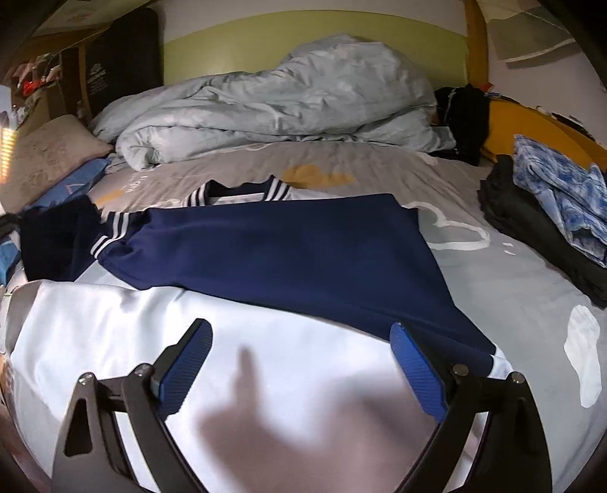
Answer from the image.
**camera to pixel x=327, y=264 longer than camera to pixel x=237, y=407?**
yes

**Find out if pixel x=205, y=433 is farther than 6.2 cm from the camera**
yes

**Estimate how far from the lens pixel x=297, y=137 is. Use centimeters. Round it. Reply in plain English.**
The range from the camera to pixel x=297, y=137 is 58 cm.

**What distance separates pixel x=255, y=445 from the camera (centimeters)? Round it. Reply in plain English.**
From where the picture was taken, pixel x=255, y=445 is about 10 cm away.

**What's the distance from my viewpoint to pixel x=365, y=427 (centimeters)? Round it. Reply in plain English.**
The distance between the camera and pixel x=365, y=427 comes out to 10 cm.

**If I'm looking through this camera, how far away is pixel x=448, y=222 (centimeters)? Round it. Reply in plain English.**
The distance between the camera and pixel x=448, y=222 comes out to 28 cm.

